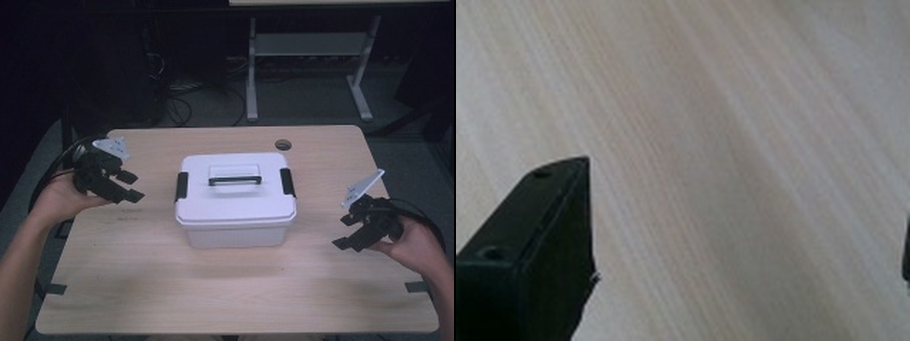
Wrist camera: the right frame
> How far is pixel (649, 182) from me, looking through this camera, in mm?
188 millimetres
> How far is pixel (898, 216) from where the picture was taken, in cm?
18.4 centimetres
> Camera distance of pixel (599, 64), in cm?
19.3 centimetres
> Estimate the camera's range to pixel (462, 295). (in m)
0.069 metres
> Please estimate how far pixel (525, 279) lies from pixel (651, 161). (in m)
0.121 metres
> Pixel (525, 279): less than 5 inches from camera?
Yes
